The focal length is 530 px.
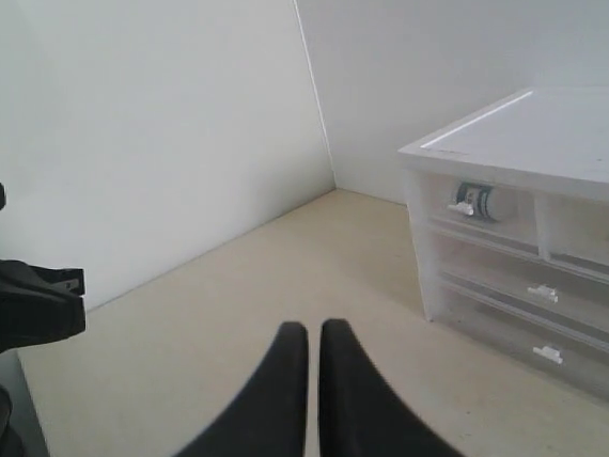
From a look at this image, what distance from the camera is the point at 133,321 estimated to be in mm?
894

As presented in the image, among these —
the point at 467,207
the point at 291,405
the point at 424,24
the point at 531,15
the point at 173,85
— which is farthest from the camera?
the point at 173,85

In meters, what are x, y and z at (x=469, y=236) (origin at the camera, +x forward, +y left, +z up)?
(0.570, -0.180, -0.009)

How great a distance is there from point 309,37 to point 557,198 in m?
0.753

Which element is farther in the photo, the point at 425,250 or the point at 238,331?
the point at 238,331

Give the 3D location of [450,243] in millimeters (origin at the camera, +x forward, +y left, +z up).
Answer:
(610, -170, -18)

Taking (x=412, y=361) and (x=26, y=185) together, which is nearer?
(x=412, y=361)

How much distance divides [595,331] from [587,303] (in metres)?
0.029

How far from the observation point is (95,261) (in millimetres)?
966

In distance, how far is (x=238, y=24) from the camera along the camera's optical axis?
1014mm

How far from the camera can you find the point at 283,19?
3.496ft

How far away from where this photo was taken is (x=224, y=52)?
1.012 m

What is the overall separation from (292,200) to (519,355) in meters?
0.673

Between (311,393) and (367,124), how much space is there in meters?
0.975

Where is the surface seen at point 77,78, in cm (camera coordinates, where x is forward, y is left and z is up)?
(87.9, 37.5, 24.8)

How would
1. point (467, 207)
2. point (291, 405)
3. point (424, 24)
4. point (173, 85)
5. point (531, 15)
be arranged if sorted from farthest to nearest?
1. point (173, 85)
2. point (424, 24)
3. point (531, 15)
4. point (467, 207)
5. point (291, 405)

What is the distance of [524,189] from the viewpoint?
0.480 m

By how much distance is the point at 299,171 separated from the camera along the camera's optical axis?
3.826ft

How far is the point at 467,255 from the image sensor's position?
23.37 inches

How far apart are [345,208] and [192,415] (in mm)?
586

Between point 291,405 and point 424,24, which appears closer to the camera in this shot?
point 291,405

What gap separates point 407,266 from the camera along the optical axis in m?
0.837

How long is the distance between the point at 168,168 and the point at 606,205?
2.525 ft
